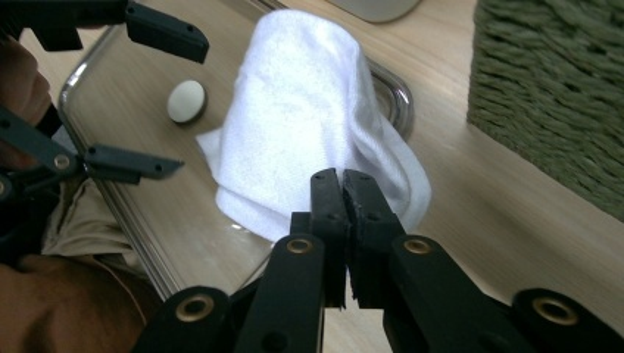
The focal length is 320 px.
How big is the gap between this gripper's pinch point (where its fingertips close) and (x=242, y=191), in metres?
0.034

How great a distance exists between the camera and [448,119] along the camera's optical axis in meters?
0.176

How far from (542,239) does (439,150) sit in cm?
6.3

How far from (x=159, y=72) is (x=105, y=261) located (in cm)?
16.9

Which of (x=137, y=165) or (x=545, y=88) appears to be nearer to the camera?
(x=545, y=88)

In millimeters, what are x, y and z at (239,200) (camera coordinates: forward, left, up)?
(126, 28, -10)

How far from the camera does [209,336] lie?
0.047m

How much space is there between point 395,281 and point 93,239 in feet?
0.975

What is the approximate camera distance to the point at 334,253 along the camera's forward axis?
7.4 centimetres

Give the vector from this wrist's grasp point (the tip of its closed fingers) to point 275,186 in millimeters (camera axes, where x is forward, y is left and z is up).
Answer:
(-4, 21, 3)

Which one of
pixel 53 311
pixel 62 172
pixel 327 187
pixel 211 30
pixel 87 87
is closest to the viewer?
pixel 327 187

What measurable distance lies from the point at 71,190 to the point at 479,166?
0.351 metres

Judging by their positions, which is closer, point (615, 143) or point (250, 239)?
point (615, 143)

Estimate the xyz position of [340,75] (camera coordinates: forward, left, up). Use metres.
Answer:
(0.101, -0.009, 0.032)

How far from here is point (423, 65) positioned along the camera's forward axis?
18.9 centimetres

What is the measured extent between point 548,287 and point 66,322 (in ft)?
0.940

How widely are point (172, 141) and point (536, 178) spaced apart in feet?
0.787

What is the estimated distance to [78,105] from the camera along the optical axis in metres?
0.311

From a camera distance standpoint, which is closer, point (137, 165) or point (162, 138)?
point (137, 165)

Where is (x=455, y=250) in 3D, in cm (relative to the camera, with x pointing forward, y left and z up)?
(16.0, -7.2, -3.7)

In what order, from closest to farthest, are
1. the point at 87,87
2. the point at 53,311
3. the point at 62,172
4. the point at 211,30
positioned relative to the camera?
1. the point at 62,172
2. the point at 53,311
3. the point at 211,30
4. the point at 87,87

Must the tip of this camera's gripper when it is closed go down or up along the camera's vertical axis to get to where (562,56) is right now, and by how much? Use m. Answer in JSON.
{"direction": "up", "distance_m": 0.040}

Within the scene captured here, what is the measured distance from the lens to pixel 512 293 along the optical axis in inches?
5.79

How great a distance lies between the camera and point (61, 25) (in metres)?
0.150

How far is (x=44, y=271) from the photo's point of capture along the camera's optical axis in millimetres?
247

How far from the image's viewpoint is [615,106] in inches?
3.49

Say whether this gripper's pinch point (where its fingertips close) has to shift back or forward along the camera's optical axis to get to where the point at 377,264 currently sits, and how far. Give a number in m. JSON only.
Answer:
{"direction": "back", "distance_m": 0.041}
